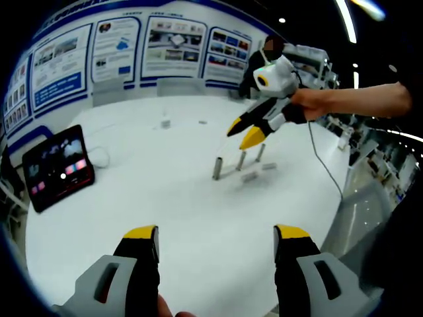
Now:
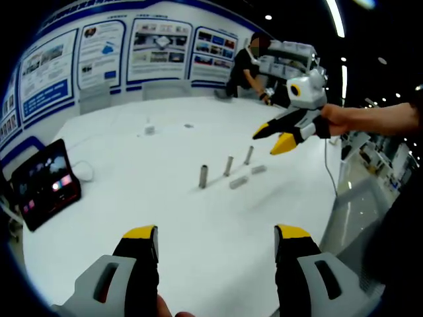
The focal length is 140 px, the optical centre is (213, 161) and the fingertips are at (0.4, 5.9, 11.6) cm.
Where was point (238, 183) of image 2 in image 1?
[248, 178]
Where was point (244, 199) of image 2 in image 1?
[254, 193]
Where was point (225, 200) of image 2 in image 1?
[234, 195]
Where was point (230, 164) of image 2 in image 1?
[242, 159]
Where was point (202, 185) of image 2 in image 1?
[215, 177]
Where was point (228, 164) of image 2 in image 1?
[241, 159]
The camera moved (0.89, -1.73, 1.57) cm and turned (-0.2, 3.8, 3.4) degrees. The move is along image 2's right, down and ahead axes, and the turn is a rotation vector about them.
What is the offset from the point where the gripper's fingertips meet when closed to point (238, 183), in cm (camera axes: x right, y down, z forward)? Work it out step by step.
In image 1: (248, 178)
Lens distortion: small
Corrected for the turn = (248, 178) rotated by (0.2, -3.8, -3.4) degrees = (239, 175)
Shift in y = 175 − 183 = -8 px, too small to triangulate
Estimated depth ≈ 32.4 cm
Right of the camera = (x − centre x) × depth / focal length = (238 − 213) × 32.4 / 140 = 5.8 cm
Down from the camera = (y − centre y) × depth / focal length = (183 − 161) × 32.4 / 140 = 5.1 cm
From the fingertips = (right, down, depth) − fingertips = (5.8, 5.1, 32.4) − (0.4, 5.9, 11.6) = (5.4, -0.8, 20.8) cm
Is that point where the fingertips would close? no
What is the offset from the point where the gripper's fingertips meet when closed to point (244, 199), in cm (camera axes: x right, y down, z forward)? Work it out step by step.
In image 1: (254, 193)
Lens distortion: small
Corrected for the turn = (254, 193) rotated by (0.2, -3.8, -3.4) degrees = (246, 190)
Shift in y = 190 − 199 = -9 px, too small to triangulate
Estimated depth ≈ 29.3 cm
Right of the camera ≈ 6.6 cm
Down from the camera ≈ 8.3 cm
From the fingertips = (right, down, depth) − fingertips = (6.6, 8.3, 29.3) − (0.4, 5.9, 11.6) = (6.2, 2.4, 17.7) cm
Is that point where the fingertips would close? no
